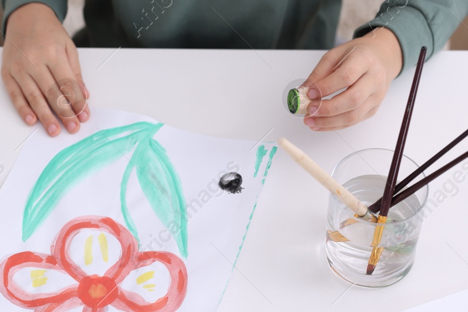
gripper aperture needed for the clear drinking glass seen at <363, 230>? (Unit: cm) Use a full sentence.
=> The physical width of the clear drinking glass seen at <363, 230> comes out to 6.6 cm.
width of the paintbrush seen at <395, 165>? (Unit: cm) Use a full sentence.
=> The span of the paintbrush seen at <395, 165> from edge to edge is 0.6 cm.
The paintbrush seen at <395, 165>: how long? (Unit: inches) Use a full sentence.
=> The physical length of the paintbrush seen at <395, 165> comes to roughly 6.2 in.
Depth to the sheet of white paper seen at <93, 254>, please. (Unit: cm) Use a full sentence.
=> From the lens, the sheet of white paper seen at <93, 254> is about 71.7 cm away.
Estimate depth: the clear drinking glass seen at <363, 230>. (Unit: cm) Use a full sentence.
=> In camera coordinates, the clear drinking glass seen at <363, 230> has a depth of 69.7 cm.
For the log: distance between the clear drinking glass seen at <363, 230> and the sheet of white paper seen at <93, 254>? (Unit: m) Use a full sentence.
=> The straight-line distance between the clear drinking glass seen at <363, 230> and the sheet of white paper seen at <93, 254> is 0.195 m.
